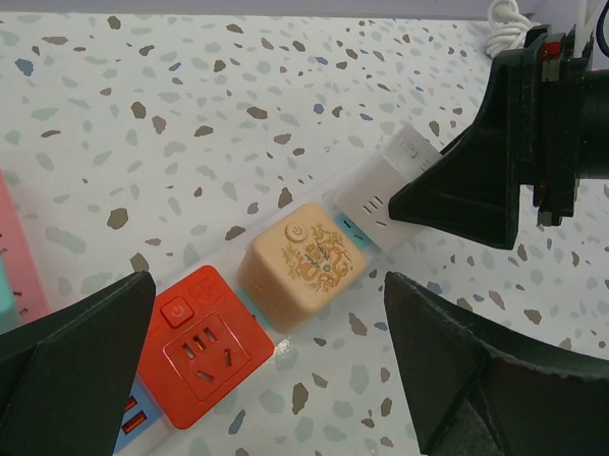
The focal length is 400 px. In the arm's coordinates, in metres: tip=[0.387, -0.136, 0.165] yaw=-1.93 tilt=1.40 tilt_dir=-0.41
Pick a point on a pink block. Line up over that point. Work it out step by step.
Pink block: pixel (10, 237)
Going straight down, the gripper lands at: (239, 327)
Error right in the picture ≈ -0.138 m
Error up in the picture ≈ 0.061 m
Picture right, in the arm's axes = (cos(yaw), sin(yaw)) = (cos(-1.93), sin(-1.93)) = (-0.352, -0.936)
Picture up, in the arm's axes = (-sin(yaw), cos(yaw)) = (0.936, -0.352)
Move = error right · picture right + error up · picture up = -0.138 · (-0.352, -0.936) + 0.061 · (0.936, -0.352) = (0.106, 0.108) m
New position = tip + move = (0.387, -0.136) + (0.106, 0.108) = (0.493, -0.028) m
Length of the move = √(0.106² + 0.108²) = 0.151 m
Lined up before the move (within 0.02 m)? 0.151 ≥ 0.02, so no
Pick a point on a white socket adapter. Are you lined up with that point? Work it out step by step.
White socket adapter: pixel (408, 155)
Going straight down, the gripper lands at: (239, 327)
Error right in the picture ≈ 0.104 m
Error up in the picture ≈ 0.117 m
Picture right, in the arm's axes = (cos(yaw), sin(yaw)) = (cos(-1.93), sin(-1.93)) = (-0.352, -0.936)
Picture up, in the arm's axes = (-sin(yaw), cos(yaw)) = (0.936, -0.352)
Move = error right · picture right + error up · picture up = 0.104 · (-0.352, -0.936) + 0.117 · (0.936, -0.352) = (0.073, -0.139) m
New position = tip + move = (0.387, -0.136) + (0.073, -0.139) = (0.460, -0.275) m
Length of the move = √(0.073² + (-0.139)²) = 0.157 m
Lined up (within 0.02 m)? 0.157 ≥ 0.02, so no
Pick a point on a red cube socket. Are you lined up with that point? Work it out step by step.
Red cube socket: pixel (205, 343)
Going straight down, the gripper lands at: (239, 327)
Error right in the picture ≈ -0.016 m
Error up in the picture ≈ -0.009 m
Picture right, in the arm's axes = (cos(yaw), sin(yaw)) = (cos(-1.93), sin(-1.93)) = (-0.352, -0.936)
Picture up, in the arm's axes = (-sin(yaw), cos(yaw)) = (0.936, -0.352)
Move = error right · picture right + error up · picture up = -0.016 · (-0.352, -0.936) + (-0.009) · (0.936, -0.352) = (-0.003, 0.018) m
New position = tip + move = (0.387, -0.136) + (-0.003, 0.018) = (0.384, -0.118) m
Length of the move = √((-0.003)² + 0.018²) = 0.018 m
Lined up (within 0.02 m)? 0.018 < 0.02, so yes
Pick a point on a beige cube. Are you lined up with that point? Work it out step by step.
Beige cube: pixel (301, 262)
Going straight down, the gripper lands at: (239, 327)
Error right in the picture ≈ 0.035 m
Error up in the picture ≈ 0.041 m
Picture right, in the arm's axes = (cos(yaw), sin(yaw)) = (cos(-1.93), sin(-1.93)) = (-0.352, -0.936)
Picture up, in the arm's axes = (-sin(yaw), cos(yaw)) = (0.936, -0.352)
Move = error right · picture right + error up · picture up = 0.035 · (-0.352, -0.936) + 0.041 · (0.936, -0.352) = (0.026, -0.047) m
New position = tip + move = (0.387, -0.136) + (0.026, -0.047) = (0.413, -0.183) m
Length of the move = √(0.026² + (-0.047)²) = 0.054 m
Lined up (within 0.02 m)? 0.054 ≥ 0.02, so no
